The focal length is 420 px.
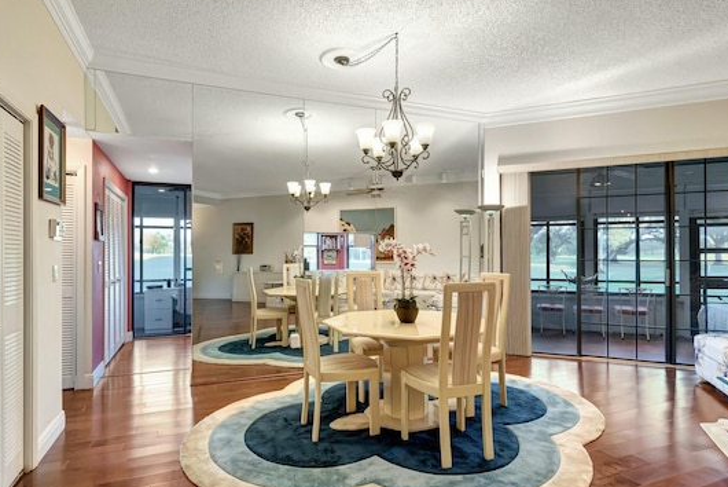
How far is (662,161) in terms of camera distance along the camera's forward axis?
15.4 feet

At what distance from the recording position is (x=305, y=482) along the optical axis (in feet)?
7.00

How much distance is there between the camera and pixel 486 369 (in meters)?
2.46

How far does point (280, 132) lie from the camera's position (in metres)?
4.67

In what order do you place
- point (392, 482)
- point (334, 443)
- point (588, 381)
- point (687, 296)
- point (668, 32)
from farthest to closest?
point (687, 296) → point (588, 381) → point (668, 32) → point (334, 443) → point (392, 482)

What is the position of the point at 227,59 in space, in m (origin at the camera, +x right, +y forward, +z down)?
(-1.19, 3.68, -1.58)

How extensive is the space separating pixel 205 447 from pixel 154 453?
0.30 meters

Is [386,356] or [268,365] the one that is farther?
[268,365]

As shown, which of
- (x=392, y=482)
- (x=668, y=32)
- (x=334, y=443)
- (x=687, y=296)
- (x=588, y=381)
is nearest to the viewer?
(x=392, y=482)

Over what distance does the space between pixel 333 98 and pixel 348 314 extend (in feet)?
7.78

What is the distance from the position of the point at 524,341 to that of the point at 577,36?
3259 millimetres

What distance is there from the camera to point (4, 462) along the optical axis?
2.01 meters

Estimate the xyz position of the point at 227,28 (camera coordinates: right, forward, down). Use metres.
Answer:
(-1.01, 3.15, -1.58)

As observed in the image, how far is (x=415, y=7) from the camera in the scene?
292 cm

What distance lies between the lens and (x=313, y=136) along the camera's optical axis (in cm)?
472

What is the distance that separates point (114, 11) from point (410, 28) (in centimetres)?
207

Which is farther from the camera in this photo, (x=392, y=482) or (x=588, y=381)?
(x=588, y=381)

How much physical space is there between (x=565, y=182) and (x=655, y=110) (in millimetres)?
1163

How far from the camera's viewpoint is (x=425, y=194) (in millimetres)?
5531

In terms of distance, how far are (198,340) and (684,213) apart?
17.8 feet

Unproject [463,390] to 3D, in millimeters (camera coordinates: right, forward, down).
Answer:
(569, 2392, 843)

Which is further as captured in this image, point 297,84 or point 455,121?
point 455,121

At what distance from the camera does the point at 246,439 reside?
103 inches
